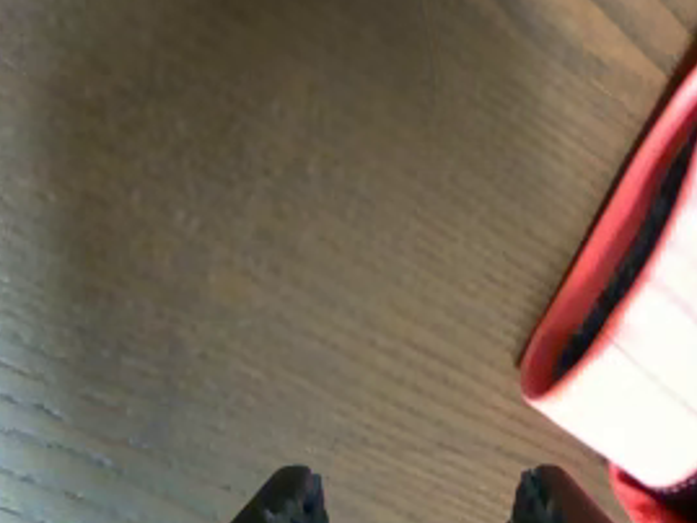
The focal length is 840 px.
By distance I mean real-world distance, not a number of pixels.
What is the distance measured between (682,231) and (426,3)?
0.083 m

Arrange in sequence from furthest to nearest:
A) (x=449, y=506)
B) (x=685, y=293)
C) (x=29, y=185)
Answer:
(x=449, y=506) → (x=685, y=293) → (x=29, y=185)

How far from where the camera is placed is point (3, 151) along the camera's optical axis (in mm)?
172

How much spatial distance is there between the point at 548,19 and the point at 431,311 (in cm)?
8.1

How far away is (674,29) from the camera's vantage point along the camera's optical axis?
0.224 m

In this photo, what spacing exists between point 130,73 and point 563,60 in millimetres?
108

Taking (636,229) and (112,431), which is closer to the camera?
(112,431)

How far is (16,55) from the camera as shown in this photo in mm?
170

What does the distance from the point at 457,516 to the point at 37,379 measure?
10.6cm

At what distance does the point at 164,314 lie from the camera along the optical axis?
0.186m

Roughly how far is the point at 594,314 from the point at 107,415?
116 millimetres

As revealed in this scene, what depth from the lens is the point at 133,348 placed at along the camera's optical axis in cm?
18.4

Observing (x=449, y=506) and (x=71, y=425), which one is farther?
(x=449, y=506)

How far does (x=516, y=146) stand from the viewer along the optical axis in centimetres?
21.1

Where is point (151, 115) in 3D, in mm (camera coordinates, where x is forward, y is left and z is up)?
(180, 41, 31)

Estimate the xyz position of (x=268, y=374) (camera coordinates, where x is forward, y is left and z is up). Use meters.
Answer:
(0.195, 0.018, -0.025)

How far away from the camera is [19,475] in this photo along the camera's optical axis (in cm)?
18.0

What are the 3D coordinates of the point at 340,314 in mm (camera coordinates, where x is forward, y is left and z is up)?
(199, 1, -12)

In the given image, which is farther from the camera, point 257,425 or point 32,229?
point 257,425

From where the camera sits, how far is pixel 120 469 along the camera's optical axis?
0.611 feet

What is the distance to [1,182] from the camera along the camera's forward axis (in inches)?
6.77

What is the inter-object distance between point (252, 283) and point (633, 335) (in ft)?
0.289

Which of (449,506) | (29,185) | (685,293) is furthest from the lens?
(449,506)
